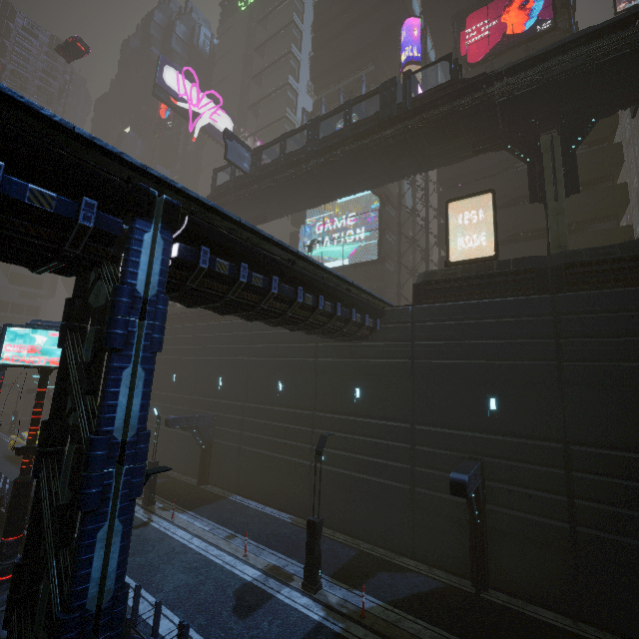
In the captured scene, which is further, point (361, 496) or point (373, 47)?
point (373, 47)

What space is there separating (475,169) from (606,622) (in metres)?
28.1

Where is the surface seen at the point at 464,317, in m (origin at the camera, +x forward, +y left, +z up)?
(15.12, -6.88, 0.12)

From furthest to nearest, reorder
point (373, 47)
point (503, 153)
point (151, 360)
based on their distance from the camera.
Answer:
point (373, 47) → point (503, 153) → point (151, 360)

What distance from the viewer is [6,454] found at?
27781 mm

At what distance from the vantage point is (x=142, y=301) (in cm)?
694

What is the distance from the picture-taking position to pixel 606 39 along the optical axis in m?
14.4

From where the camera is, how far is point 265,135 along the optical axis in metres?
52.2

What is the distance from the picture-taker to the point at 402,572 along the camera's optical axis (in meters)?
13.7

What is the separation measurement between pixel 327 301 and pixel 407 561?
12.4 metres

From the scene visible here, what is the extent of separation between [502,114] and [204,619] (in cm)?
2685

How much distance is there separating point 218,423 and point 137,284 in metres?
19.0

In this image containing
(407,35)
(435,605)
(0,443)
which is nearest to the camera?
(435,605)

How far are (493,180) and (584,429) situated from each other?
20952mm

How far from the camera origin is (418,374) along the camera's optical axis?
1587cm

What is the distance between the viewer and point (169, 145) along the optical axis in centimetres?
6831

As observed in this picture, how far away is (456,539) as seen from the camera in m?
13.9

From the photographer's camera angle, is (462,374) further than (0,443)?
No

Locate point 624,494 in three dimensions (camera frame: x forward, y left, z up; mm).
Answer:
(11148, -10643, -6114)

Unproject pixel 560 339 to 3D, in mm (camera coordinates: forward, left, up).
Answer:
(13078, -9870, -838)

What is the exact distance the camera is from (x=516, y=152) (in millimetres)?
18703

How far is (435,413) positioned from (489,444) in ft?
8.24

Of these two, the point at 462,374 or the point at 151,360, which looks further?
the point at 462,374
